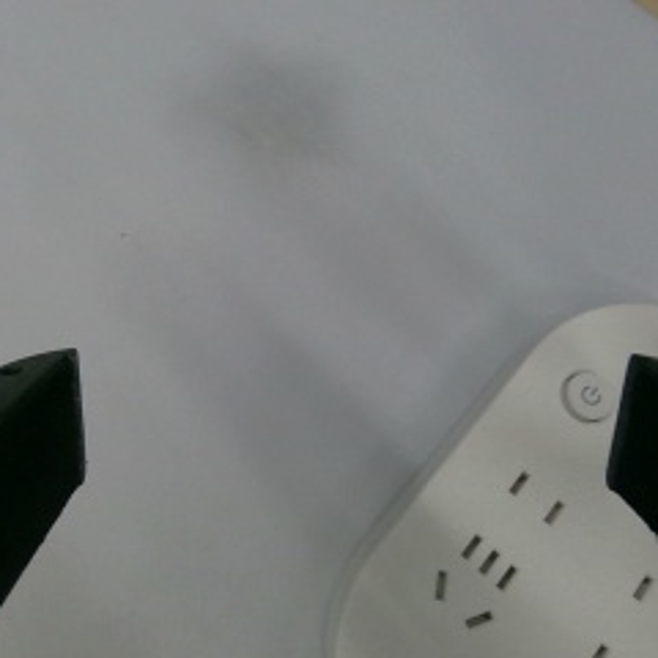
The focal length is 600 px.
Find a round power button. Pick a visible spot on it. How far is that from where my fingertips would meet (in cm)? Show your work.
Where the fingertips would meet: at (331, 363), depth ~ 11.2 cm
Round power button: at (590, 404), depth ~ 18.3 cm
Forward = object depth - fingertip depth = 18.3 - 11.2 = 7.1 cm
Right of the fingertips ~ 8.6 cm
Down from the fingertips ~ 1.7 cm
Distance = sqrt(forward**2 + right**2 + down**2) = sqrt(7.1**2 + 8.6**2 + 1.7**2) = 11.3 cm
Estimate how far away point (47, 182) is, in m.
0.24
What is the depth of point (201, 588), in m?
0.19
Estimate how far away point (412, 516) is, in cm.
17.3
